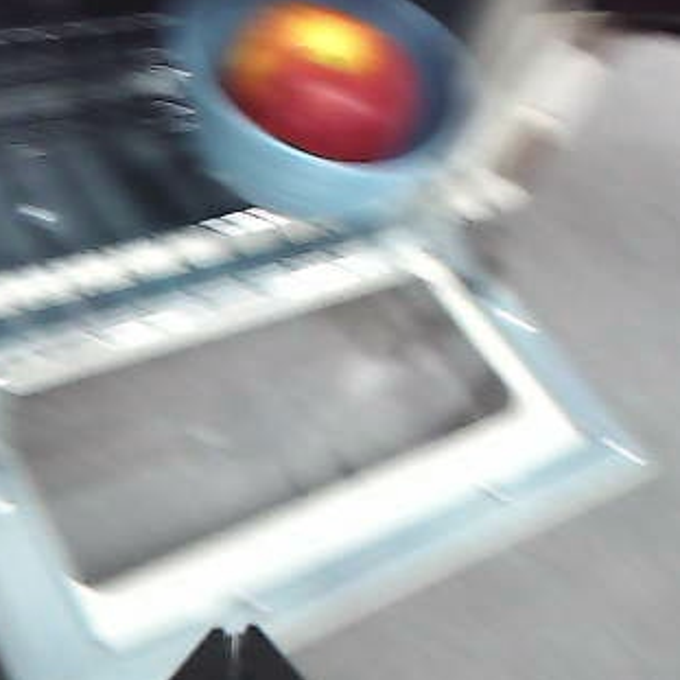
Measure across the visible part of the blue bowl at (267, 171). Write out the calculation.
Actual size ≈ 12.3 cm
Edges: (189, 85), (471, 99)
Size in pixels = sqrt((471 - 189)^2 + (99 - 85)^2) = 282 px
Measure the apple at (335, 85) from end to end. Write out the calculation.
Actual size ≈ 8.8 cm
Edges: (232, 44), (418, 119)
Size in pixels = sqrt((418 - 232)^2 + (119 - 44)^2) = 201 px
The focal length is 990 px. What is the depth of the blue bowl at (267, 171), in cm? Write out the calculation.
Depth = focal length * actual size / size in pixels = 990 * 12.3 / 282 = 43.2 cm
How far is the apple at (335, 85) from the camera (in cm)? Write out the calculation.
Depth = focal length * actual size / size in pixels = 990 * 8.8 / 201 = 43.3 cm
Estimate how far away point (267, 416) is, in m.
0.461
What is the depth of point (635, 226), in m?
0.619
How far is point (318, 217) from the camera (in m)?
0.449
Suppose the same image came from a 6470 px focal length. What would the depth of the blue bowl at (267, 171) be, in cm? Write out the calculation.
Depth = focal length * actual size / size in pixels = 6470 * 12.3 / 282 = 282.2 cm
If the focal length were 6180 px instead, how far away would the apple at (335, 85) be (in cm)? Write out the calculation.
Depth = focal length * actual size / size in pixels = 6180 * 8.8 / 201 = 270.6 cm
